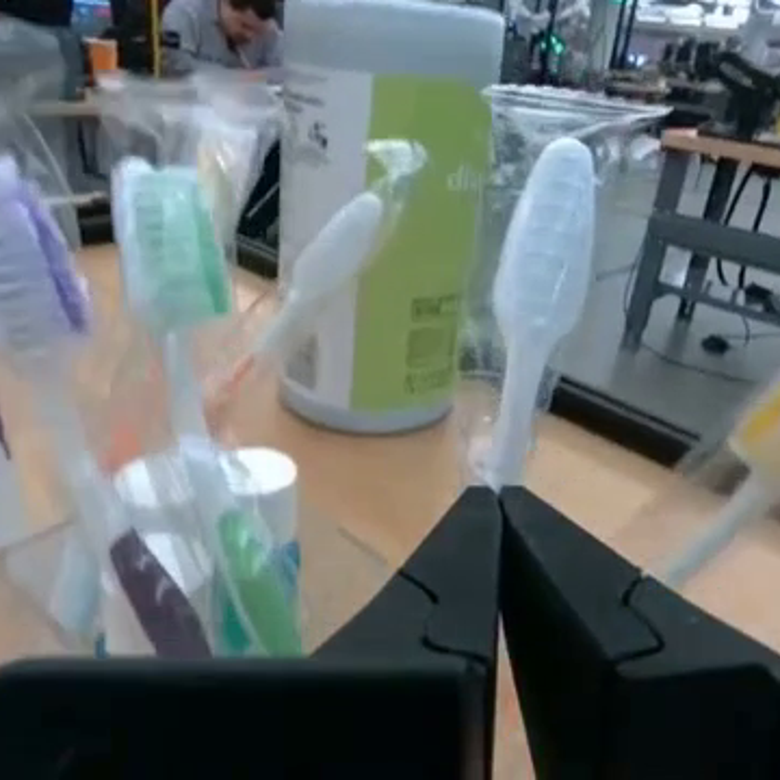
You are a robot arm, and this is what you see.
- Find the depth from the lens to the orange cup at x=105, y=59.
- 217.6 cm
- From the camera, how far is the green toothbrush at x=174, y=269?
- 12.2 cm
